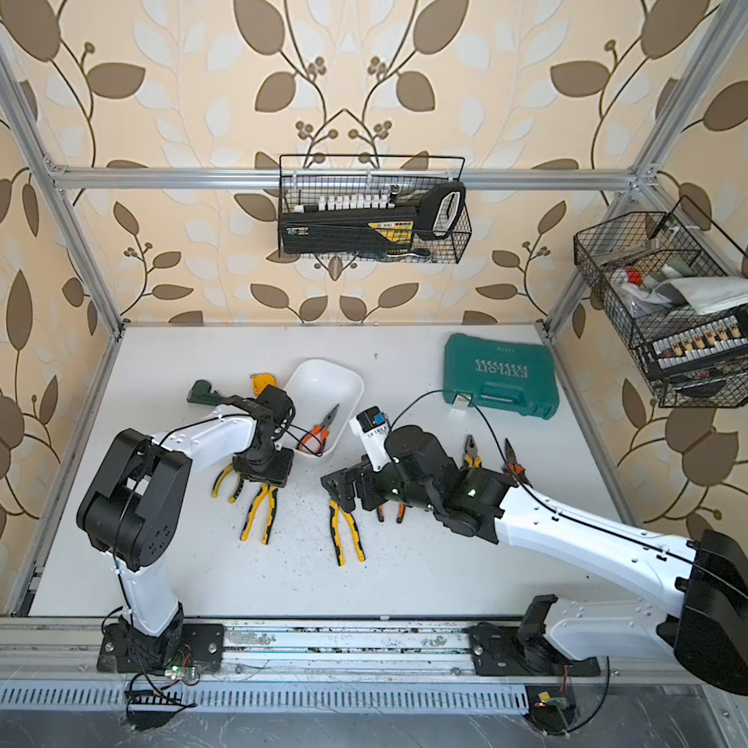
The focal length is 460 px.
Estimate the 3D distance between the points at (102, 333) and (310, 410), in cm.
61.3
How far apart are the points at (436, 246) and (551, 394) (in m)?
0.432
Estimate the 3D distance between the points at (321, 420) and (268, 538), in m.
0.284
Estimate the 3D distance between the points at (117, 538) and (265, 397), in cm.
36.5
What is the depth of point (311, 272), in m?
1.134
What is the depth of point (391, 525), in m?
0.894
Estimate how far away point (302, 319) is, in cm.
126.0
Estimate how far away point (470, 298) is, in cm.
119.6
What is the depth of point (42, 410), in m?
0.952
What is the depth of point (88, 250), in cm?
108.1
